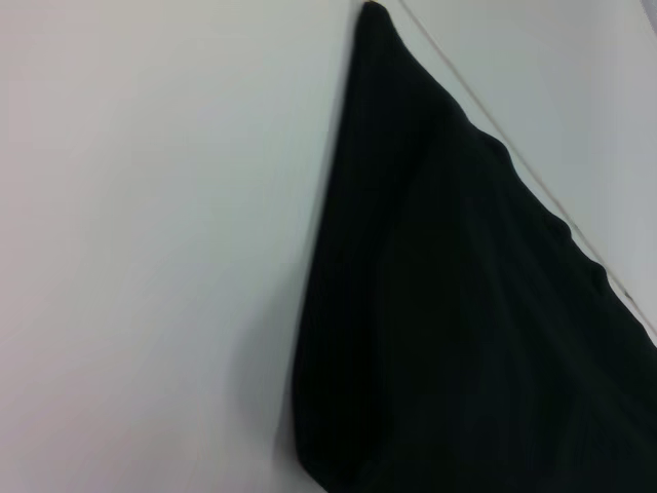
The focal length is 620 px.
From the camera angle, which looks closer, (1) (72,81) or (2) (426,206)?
(1) (72,81)

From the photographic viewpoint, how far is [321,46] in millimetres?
254

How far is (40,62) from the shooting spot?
0.157m

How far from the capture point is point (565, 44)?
0.534m

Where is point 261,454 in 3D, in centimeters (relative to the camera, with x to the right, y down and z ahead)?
(-1.8, 6.0, 18.5)

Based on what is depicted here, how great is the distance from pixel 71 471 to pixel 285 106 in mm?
141

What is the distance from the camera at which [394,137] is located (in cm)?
27.3

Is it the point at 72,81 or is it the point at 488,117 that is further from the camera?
the point at 488,117

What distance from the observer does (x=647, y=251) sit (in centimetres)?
60.3

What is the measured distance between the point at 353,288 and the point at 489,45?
9.34 inches

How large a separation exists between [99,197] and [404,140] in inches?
6.06

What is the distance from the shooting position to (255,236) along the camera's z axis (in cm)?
20.2

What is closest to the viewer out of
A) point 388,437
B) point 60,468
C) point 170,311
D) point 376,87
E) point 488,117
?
point 60,468

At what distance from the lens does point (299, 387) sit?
201 millimetres

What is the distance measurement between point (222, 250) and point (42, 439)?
73 mm

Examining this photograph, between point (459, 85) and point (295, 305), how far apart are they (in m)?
0.196

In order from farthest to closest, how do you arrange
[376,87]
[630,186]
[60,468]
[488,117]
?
[630,186] → [488,117] → [376,87] → [60,468]

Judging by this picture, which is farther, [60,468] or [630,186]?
[630,186]

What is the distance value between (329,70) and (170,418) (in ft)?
0.504

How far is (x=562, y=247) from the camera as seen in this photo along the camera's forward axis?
1.353 feet

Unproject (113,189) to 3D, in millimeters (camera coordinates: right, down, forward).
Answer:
(-55, -16, 166)

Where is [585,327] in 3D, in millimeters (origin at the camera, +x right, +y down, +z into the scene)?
(173, 51, 414)

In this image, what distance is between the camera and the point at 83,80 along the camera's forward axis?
165mm
